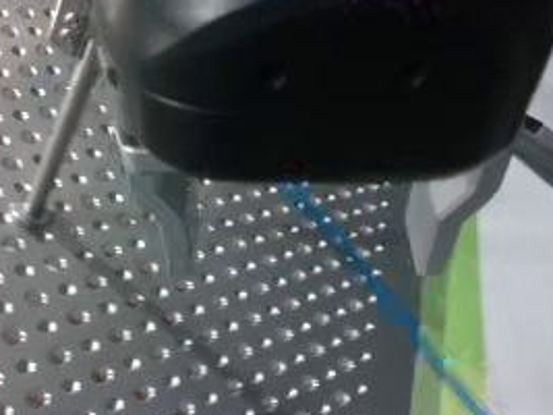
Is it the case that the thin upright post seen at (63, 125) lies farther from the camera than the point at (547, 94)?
no
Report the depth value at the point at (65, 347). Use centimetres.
26.8 cm
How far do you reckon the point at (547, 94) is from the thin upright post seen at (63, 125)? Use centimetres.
55.0 cm
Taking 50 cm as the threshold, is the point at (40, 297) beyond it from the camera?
no
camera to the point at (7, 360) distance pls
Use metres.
0.254 m
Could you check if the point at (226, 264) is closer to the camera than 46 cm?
yes
